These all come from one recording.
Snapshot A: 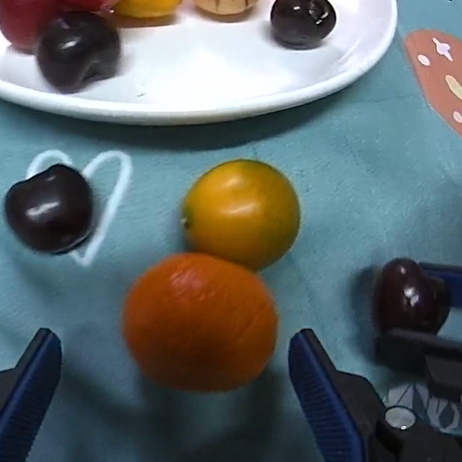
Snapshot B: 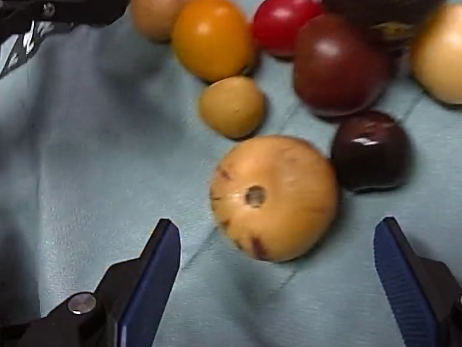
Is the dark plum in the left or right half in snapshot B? right
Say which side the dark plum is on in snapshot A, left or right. left
